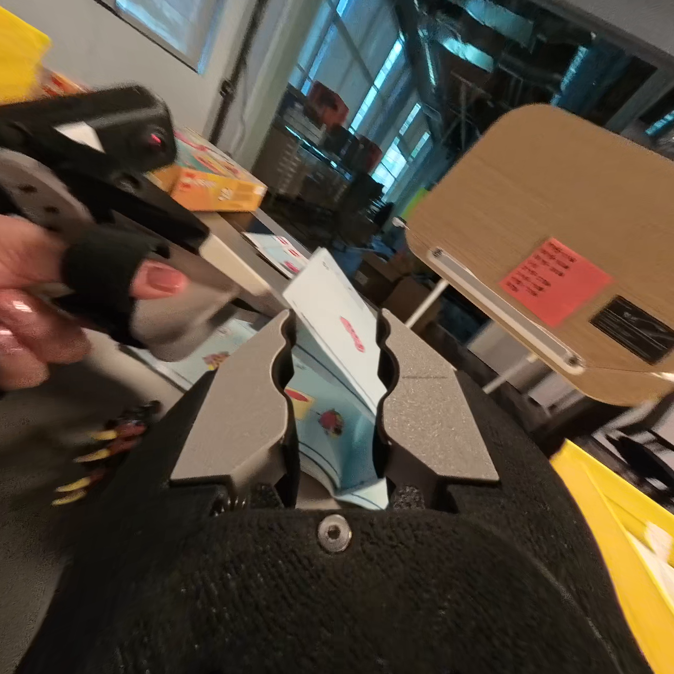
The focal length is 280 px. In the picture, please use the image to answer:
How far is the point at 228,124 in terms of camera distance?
290.7 cm

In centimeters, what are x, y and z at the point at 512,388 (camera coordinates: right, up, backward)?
(223.4, -65.4, -359.5)

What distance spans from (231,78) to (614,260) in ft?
3.13

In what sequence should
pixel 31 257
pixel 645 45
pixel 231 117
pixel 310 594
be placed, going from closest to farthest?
pixel 310 594, pixel 31 257, pixel 645 45, pixel 231 117

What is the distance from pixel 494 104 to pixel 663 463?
509.1cm

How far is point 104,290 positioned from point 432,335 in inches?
137.36

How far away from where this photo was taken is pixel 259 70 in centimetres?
264.2

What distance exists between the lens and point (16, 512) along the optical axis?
0.389ft

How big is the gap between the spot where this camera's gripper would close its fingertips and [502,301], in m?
0.26

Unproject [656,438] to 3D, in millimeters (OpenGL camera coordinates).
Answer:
(2604, -830, -2302)

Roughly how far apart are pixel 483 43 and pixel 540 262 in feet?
15.12

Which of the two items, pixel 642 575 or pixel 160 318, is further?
pixel 642 575

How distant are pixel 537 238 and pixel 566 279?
0.06m

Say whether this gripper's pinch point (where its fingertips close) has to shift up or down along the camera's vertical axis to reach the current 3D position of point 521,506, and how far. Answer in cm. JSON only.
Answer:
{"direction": "down", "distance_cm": 4.8}

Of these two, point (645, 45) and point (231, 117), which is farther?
point (231, 117)

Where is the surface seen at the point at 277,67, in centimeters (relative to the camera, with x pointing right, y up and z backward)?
(-60.2, 274.4, -288.0)

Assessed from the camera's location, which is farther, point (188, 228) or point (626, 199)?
point (626, 199)

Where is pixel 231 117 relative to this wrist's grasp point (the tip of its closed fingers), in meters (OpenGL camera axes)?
(-1.069, 2.216, -2.723)

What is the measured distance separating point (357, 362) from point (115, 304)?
0.394 feet

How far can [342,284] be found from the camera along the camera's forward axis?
20.4 cm

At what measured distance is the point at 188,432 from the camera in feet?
0.24

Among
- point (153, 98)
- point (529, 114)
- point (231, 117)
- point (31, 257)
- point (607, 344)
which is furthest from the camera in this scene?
point (231, 117)

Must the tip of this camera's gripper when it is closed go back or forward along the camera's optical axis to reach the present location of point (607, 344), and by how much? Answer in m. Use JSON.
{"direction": "forward", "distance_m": 0.149}

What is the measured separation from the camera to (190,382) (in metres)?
0.21

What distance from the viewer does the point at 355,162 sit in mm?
4507

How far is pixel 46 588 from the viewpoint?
0.11 meters

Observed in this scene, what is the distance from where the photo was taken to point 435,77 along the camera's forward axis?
4.57 meters
